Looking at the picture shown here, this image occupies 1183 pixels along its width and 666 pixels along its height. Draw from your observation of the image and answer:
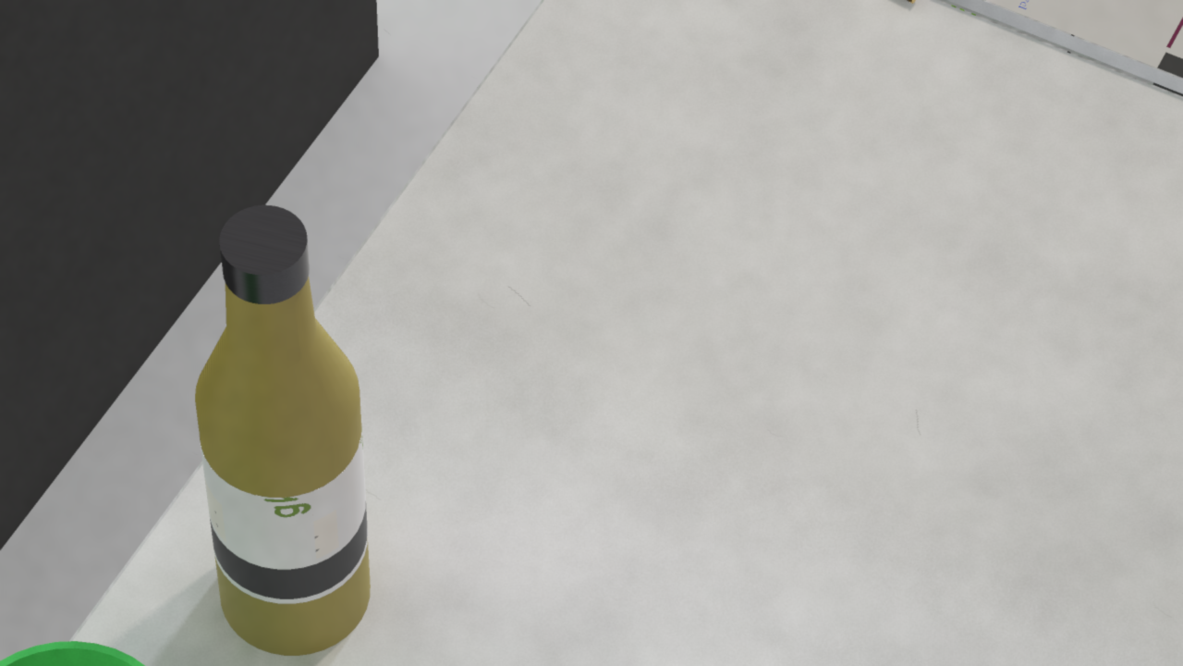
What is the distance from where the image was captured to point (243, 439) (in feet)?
3.83

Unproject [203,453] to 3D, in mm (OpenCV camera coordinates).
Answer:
(-143, 44, 1198)

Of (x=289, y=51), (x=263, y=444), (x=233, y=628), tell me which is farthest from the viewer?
(x=289, y=51)

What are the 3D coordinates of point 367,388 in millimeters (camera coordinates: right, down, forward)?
(-93, 23, 1357)

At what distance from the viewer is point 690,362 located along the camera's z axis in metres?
1.37

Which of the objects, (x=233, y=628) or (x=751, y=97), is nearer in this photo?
(x=233, y=628)

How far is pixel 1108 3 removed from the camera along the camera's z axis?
4.843ft

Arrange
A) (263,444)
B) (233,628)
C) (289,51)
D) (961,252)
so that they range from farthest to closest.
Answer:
(289,51) → (961,252) → (233,628) → (263,444)

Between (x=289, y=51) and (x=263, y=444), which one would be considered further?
(x=289, y=51)

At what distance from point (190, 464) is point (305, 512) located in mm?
937

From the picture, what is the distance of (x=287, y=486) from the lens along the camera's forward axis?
1.18m

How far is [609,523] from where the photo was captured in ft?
4.34

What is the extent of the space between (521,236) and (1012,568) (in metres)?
0.26

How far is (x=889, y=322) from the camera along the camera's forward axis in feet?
4.54

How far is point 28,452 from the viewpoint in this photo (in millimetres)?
2058

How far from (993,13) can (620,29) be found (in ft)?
0.56

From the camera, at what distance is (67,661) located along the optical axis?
1.20 meters

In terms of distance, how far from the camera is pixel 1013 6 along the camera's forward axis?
4.833ft

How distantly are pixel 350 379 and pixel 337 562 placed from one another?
0.09 meters

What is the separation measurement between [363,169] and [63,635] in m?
0.41

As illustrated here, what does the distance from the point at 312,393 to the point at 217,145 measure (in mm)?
993

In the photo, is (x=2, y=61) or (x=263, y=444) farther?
(x=2, y=61)

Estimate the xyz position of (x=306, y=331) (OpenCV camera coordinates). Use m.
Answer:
(-0.100, 0.000, 1.142)
